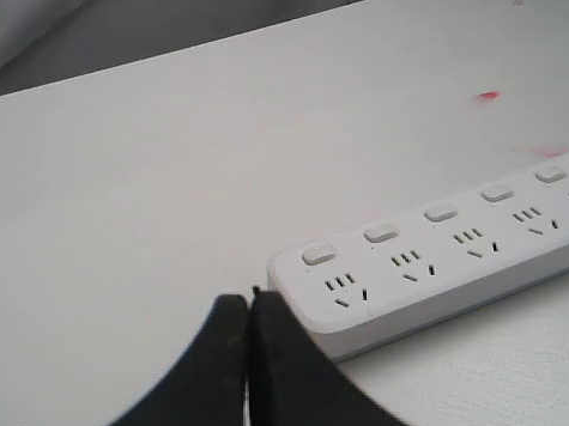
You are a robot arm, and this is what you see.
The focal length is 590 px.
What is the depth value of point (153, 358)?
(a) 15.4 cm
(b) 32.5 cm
b
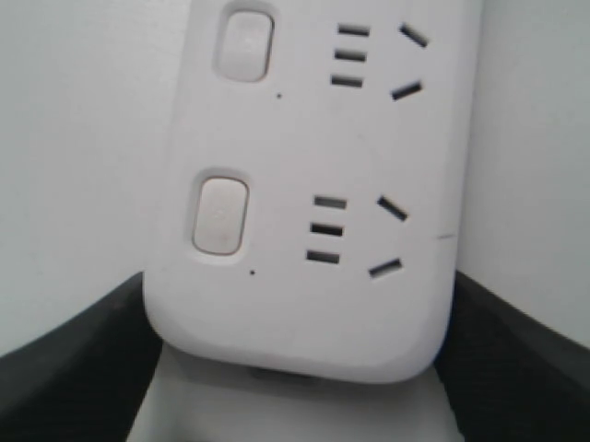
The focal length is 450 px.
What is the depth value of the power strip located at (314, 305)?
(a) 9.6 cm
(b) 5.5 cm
a
